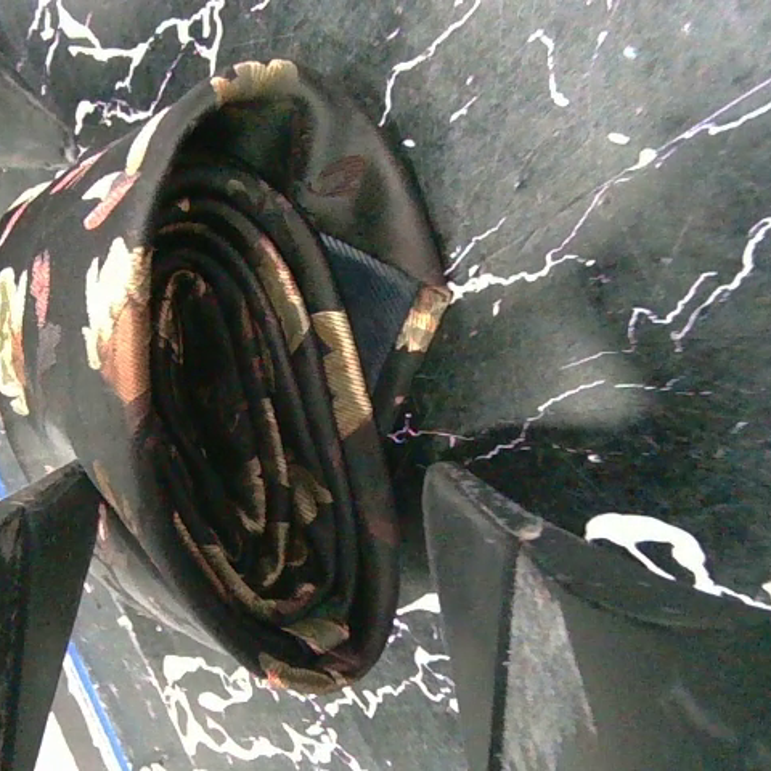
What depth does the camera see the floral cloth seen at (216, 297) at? Approximately 149 millimetres.
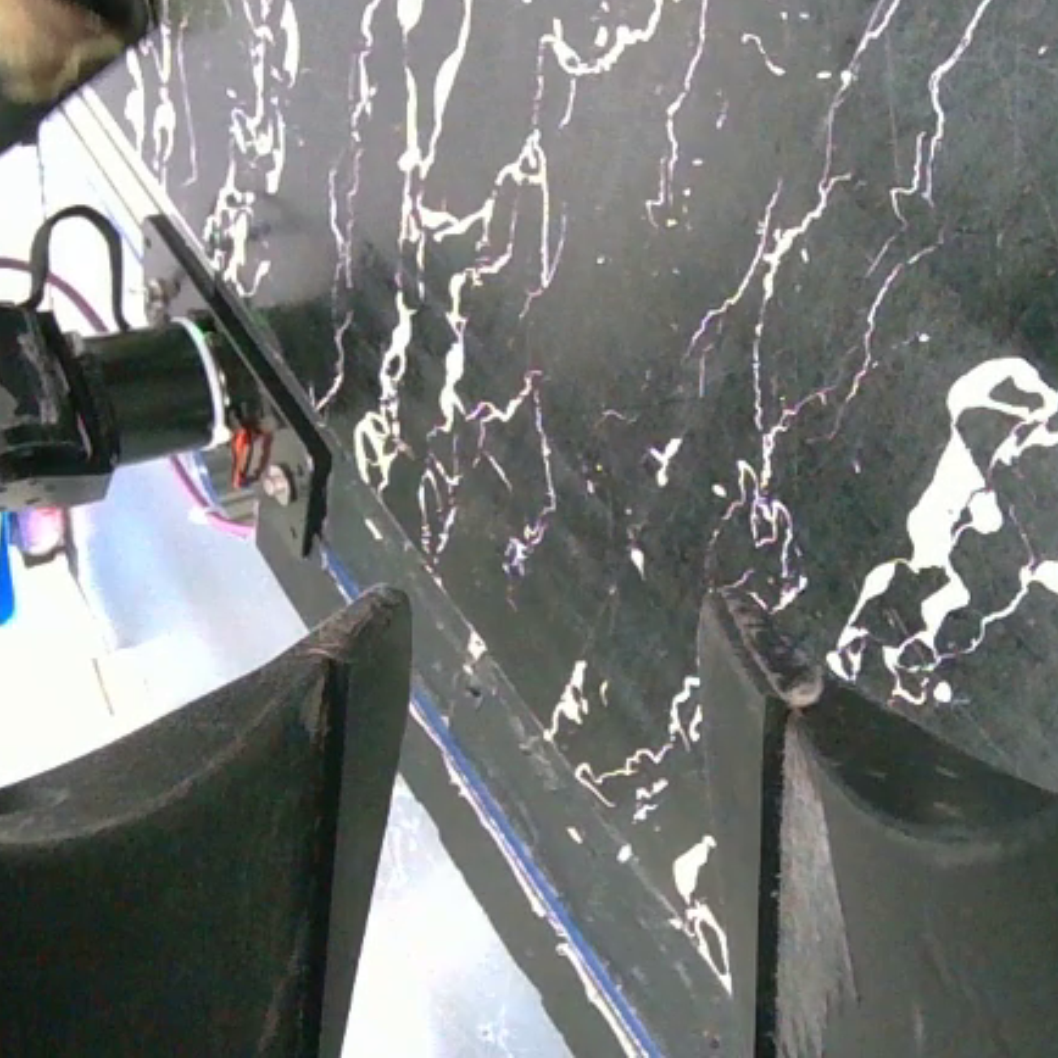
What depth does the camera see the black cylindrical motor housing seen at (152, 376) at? Approximately 477 millimetres.
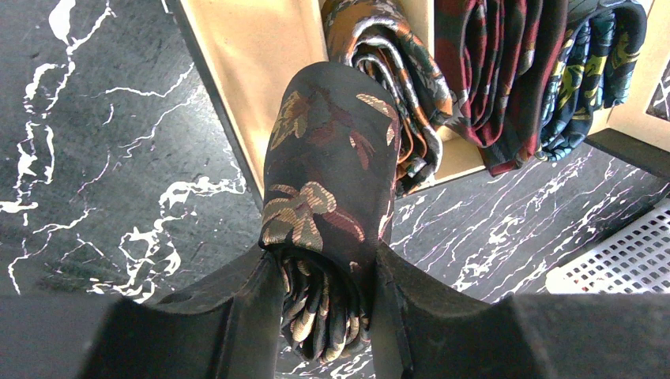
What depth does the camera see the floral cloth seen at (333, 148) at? Approximately 118 millimetres.
